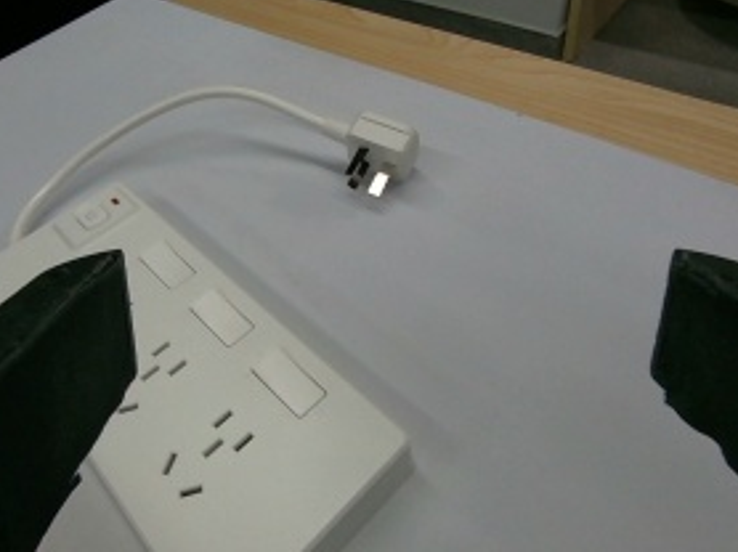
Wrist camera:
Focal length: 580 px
Query: To reach the plug, does the power strip need to go left or right, judging by the image?
Result: right
Query: What 3D move in camera directions (left/right, up/down, forward/back) takes the power strip located at (250, 457) to the position of the switch located at (277, 372)?
Result: 7 millimeters to the right, then 24 millimeters up, then 21 millimeters forward
Query: Is the plug narrow enough for the jaws at an opening of 20 millimeters? Answer yes or no.
Result: no
Query: On the screen, to get to the switch, which vertical direction does the plug need to take?
Result: down
Query: With the plug as the destination, does the power strip travel closer to the camera or farther from the camera?
Result: farther
